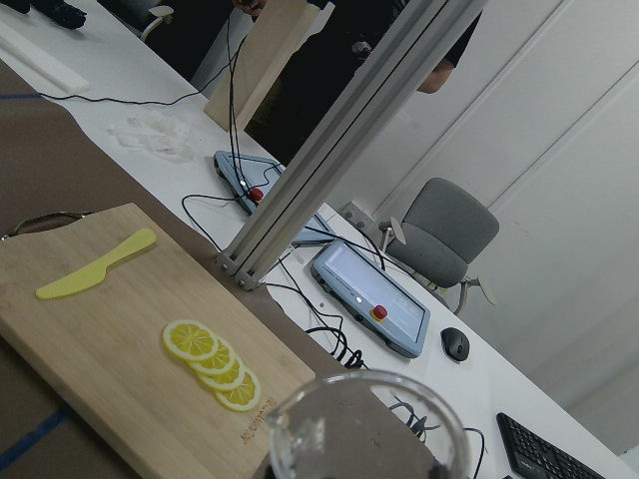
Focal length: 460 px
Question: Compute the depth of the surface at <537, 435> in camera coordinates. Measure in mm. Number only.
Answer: 1083

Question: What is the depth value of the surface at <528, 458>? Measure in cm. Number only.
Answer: 95

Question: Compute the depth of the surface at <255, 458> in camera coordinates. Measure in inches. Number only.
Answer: 17

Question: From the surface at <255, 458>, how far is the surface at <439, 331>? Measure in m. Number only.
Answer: 0.82

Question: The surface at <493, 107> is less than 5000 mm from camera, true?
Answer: Yes

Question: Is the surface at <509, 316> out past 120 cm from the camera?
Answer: Yes

